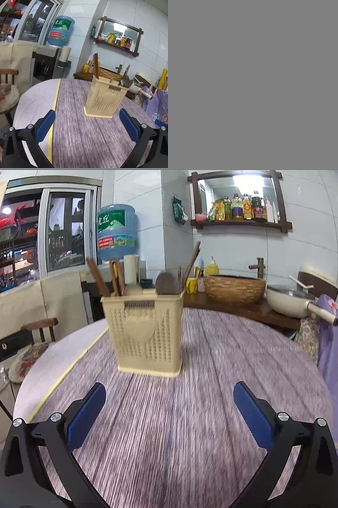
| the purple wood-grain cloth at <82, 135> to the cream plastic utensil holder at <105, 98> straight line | 0.155 m |
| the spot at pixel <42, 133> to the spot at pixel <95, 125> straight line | 0.236 m |
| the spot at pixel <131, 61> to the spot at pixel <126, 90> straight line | 1.108 m |
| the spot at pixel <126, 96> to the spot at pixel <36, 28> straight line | 1.405 m |
